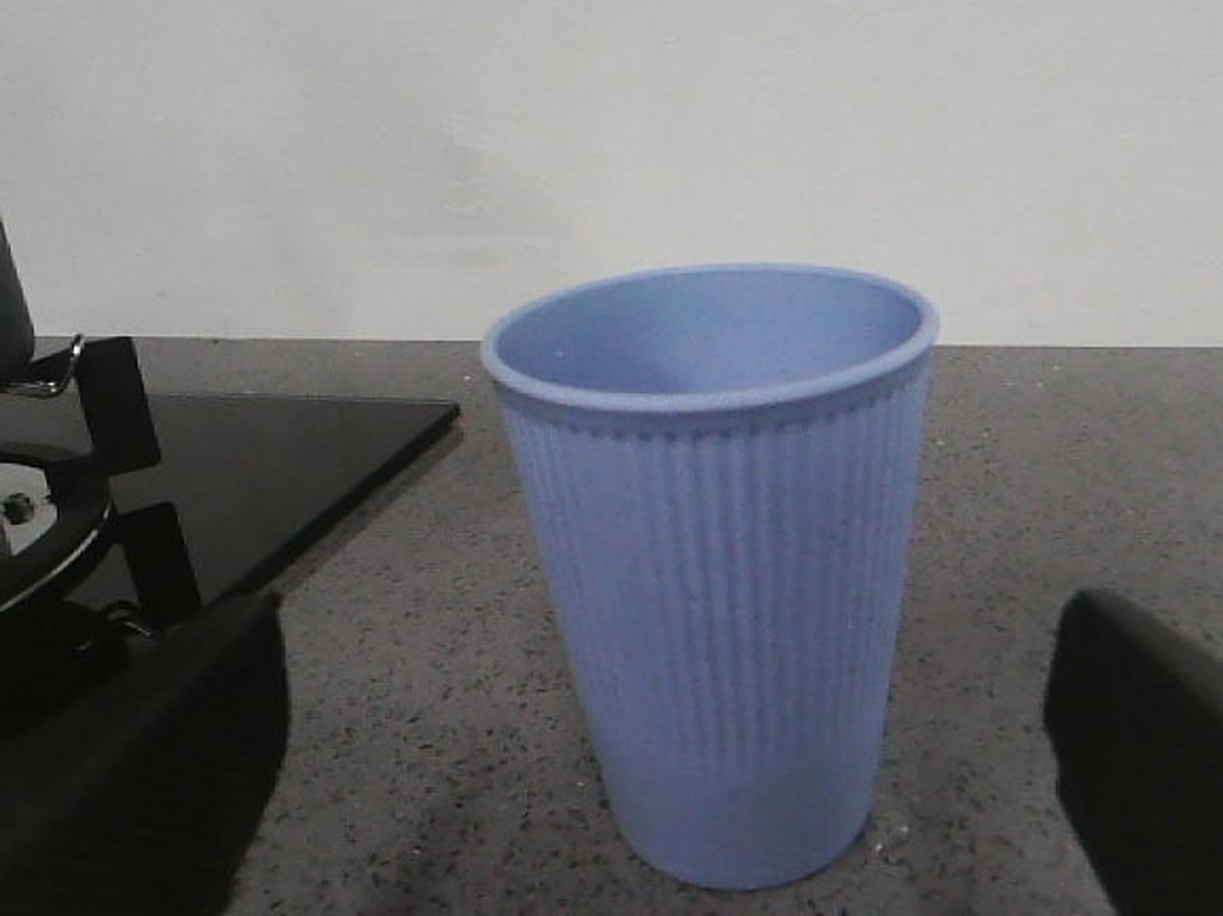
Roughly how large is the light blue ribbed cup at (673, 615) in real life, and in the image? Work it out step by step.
Real size ≈ 12.4 cm
Endpoints: (642, 855), (719, 268)
Size in pixels = √((719 − 642)² + (855 − 268)²) = 592 px
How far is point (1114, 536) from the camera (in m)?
0.32
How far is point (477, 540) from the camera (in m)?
0.35
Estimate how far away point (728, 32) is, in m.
0.47
